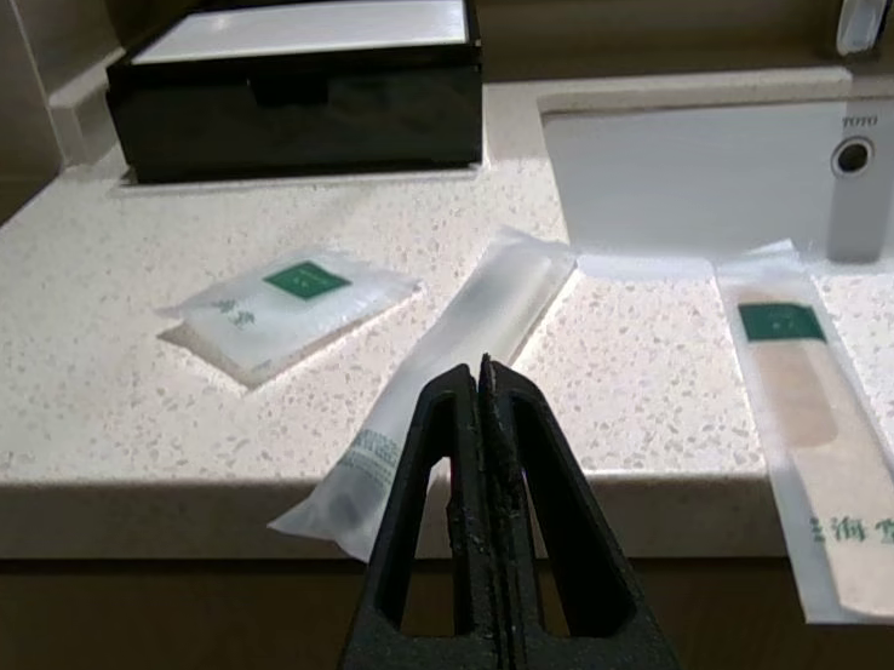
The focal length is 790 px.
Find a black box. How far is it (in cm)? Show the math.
Location: (349, 110)
Opposite edges: (108, 93), (480, 75)
Span in pixels = sqrt((480 - 108)**2 + (93 - 75)**2) = 372 px
True span ~ 21.1 cm
Distance = focal length * true span / span in pixels = 790 * 21.1 / 372 = 44.8 cm
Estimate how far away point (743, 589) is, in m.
0.286
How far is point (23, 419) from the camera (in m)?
0.296
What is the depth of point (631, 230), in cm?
63.5
